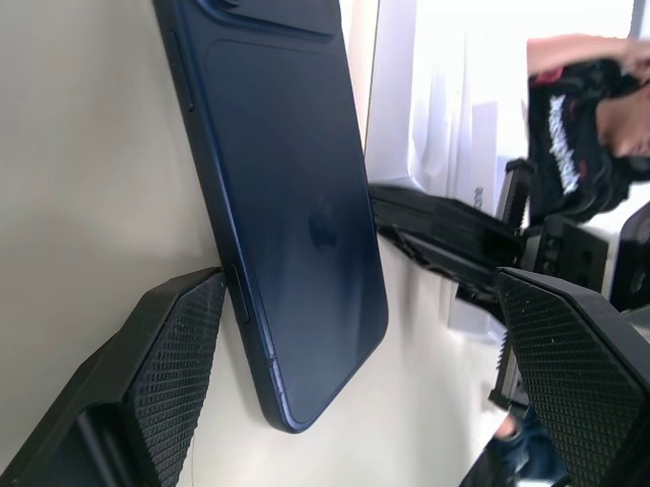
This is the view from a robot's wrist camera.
Between the spot at pixel x=473, y=41 and the spot at pixel x=258, y=60, the one that comes first in depth is the spot at pixel x=258, y=60.
Between the spot at pixel x=112, y=80 and the spot at pixel x=484, y=228, the one that comes first in depth is the spot at pixel x=112, y=80.
Between the spot at pixel x=189, y=166 and the spot at pixel x=381, y=107, the one that comes first in depth is the spot at pixel x=189, y=166.
The image puts the spot at pixel x=64, y=191 at a depth of 0.074 metres.
As the crow flies, the spot at pixel x=381, y=107 to the spot at pixel x=112, y=80 is 0.116 metres.
Measured point to point, the spot at pixel x=189, y=166 and the spot at pixel x=473, y=41 are 0.277 metres apart.
